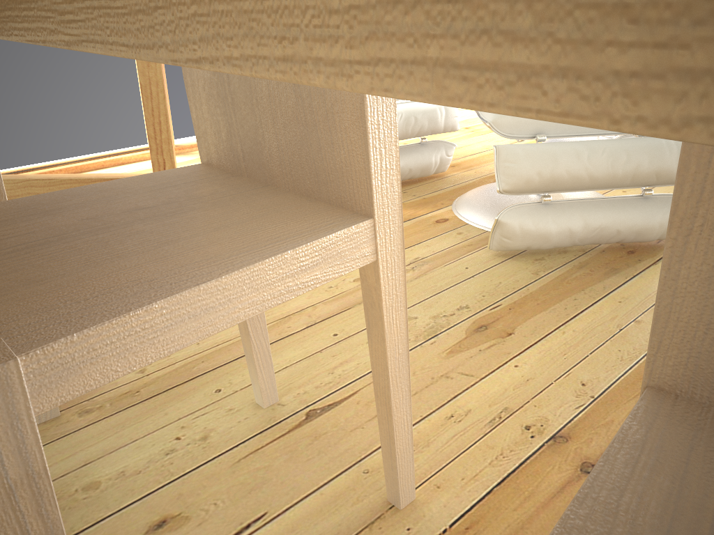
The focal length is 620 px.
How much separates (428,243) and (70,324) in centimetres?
137

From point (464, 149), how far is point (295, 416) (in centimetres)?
201

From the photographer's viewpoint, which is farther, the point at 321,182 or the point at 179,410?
the point at 179,410

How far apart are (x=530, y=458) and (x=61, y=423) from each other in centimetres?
77

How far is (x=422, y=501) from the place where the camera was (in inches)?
33.9

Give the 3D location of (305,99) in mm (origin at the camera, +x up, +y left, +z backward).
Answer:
(160, 55, -660)

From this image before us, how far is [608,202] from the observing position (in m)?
1.63

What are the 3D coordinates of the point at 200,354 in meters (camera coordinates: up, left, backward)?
(-0.21, 0.31, -1.23)

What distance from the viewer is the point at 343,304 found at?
1.42 metres

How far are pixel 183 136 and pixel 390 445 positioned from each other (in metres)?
2.37

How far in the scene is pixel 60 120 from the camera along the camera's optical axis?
6.85ft

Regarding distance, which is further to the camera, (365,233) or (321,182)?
(321,182)

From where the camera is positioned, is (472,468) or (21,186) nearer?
(472,468)

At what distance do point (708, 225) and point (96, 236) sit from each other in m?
0.53

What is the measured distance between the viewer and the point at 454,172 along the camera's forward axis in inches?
96.5

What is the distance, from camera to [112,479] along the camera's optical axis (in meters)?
0.91

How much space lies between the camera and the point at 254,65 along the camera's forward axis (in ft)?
0.70

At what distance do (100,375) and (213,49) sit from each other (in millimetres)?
312

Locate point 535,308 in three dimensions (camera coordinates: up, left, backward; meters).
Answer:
(-0.13, -0.40, -1.38)

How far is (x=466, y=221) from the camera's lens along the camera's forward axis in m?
1.91

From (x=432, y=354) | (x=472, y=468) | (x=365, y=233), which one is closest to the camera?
(x=365, y=233)

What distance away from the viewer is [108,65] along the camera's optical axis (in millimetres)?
2014

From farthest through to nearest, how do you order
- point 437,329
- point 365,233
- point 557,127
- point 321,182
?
1. point 557,127
2. point 437,329
3. point 321,182
4. point 365,233
